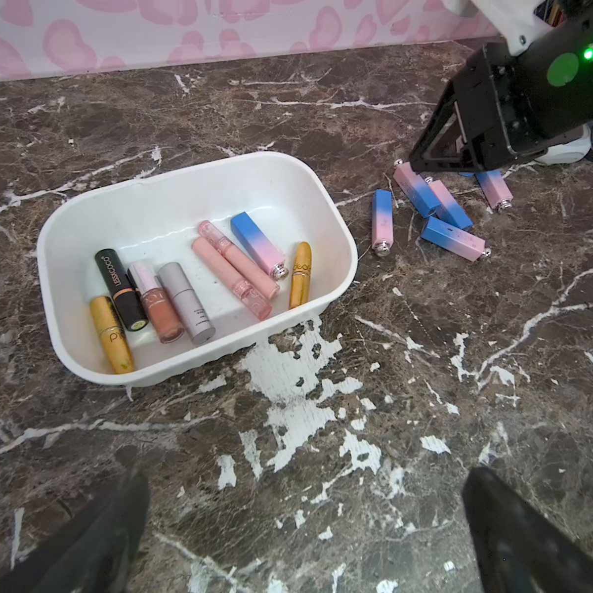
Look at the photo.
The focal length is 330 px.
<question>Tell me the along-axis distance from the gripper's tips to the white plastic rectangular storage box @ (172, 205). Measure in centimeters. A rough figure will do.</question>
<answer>Roughly 27 centimeters.</answer>
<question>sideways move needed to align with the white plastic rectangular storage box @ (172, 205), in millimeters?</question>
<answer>134 millimeters to the left or so.</answer>
